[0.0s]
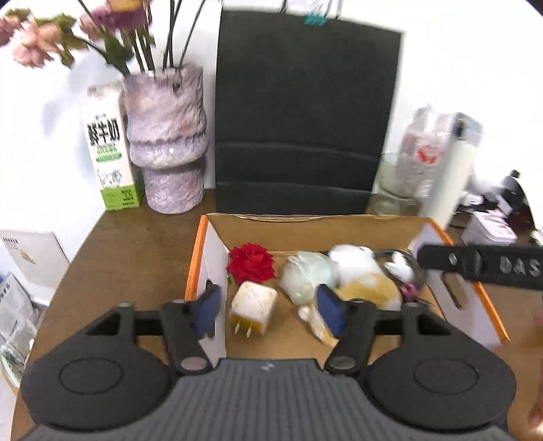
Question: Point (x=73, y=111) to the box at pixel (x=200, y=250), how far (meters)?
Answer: About 0.443 m.

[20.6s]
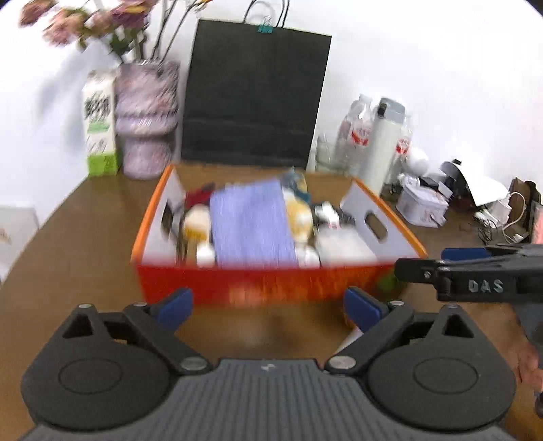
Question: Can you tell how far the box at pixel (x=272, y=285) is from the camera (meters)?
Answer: About 0.232 m.

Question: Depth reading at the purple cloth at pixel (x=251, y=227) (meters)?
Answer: About 0.300 m.

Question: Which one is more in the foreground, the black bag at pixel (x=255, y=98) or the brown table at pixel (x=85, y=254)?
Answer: The brown table.

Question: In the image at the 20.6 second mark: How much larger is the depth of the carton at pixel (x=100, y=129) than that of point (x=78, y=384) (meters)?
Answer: About 0.360 m.

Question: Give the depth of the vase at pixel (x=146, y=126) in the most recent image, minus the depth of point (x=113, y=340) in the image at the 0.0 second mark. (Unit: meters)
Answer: 0.336 m.

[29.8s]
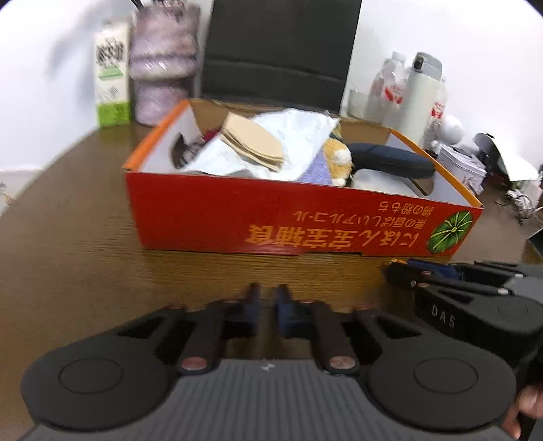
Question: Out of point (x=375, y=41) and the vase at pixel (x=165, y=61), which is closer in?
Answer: The vase at pixel (x=165, y=61).

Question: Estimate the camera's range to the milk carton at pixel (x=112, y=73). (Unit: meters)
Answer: About 0.341 m.

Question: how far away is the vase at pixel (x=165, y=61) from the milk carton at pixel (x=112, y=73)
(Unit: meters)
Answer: About 0.121 m.

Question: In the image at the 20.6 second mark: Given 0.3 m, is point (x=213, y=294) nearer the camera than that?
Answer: Yep.

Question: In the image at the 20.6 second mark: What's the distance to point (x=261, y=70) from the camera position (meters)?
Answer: About 0.387 m.

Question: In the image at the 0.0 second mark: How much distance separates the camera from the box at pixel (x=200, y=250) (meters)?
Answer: About 0.250 m.

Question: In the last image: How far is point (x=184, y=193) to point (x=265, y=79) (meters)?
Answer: About 0.325 m.

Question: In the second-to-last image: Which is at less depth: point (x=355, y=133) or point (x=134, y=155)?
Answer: Point (x=134, y=155).

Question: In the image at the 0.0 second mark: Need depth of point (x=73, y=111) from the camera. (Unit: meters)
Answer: About 0.366 m.

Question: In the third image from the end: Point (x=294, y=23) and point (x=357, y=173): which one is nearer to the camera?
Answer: Point (x=294, y=23).

